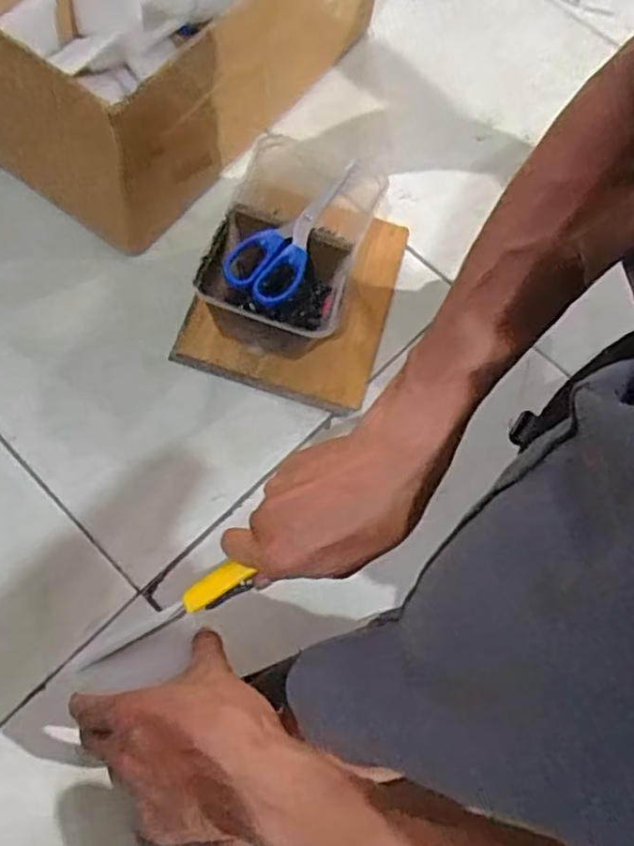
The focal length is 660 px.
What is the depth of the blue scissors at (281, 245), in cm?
52.5
